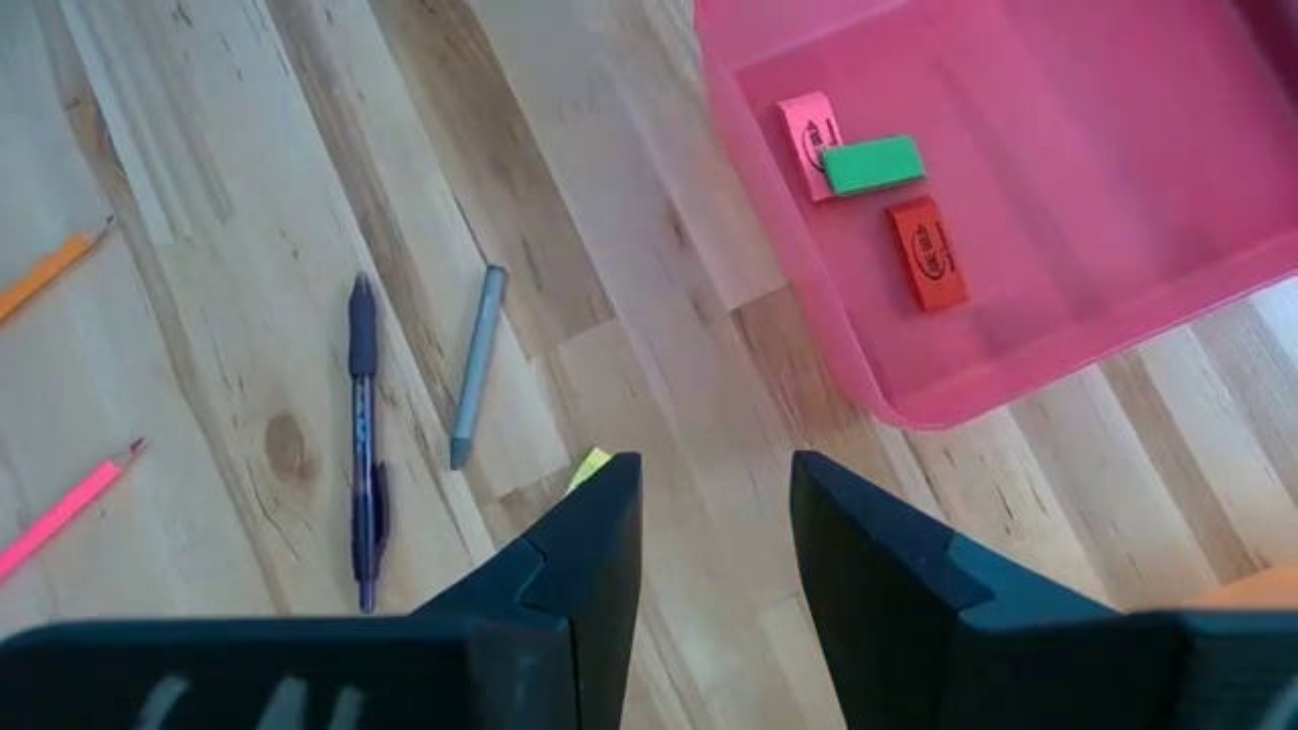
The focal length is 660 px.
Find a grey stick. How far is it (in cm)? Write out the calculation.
Location: (473, 366)
Edge pixels: (456, 470), (498, 267)
Apparent span = √((498 − 456)² + (470 − 267)²) = 207 px
Actual span ≈ 8.9 cm
Distance from the camera = focal length × actual span ÷ apparent span = 660 × 8.9 ÷ 207 = 28.4 cm
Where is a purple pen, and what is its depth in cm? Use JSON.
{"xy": [364, 439], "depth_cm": 27.9}
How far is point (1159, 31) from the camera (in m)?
0.302
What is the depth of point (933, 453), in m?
0.279
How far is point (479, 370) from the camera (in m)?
0.283
